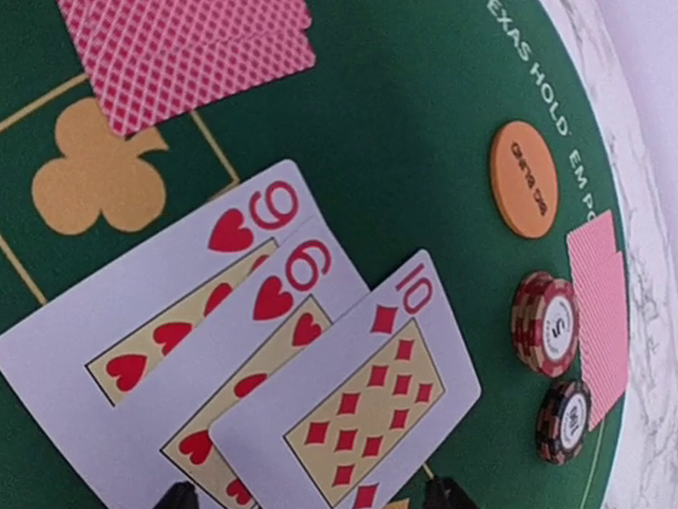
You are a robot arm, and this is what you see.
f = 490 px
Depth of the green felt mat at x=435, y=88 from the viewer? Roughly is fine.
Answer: Roughly 17 cm.
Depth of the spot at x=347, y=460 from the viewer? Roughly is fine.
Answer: Roughly 14 cm.
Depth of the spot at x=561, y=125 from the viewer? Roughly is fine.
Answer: Roughly 23 cm.
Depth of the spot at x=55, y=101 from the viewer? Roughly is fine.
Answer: Roughly 9 cm.
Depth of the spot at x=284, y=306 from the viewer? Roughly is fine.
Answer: Roughly 13 cm.
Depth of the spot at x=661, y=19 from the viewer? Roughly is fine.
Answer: Roughly 28 cm.
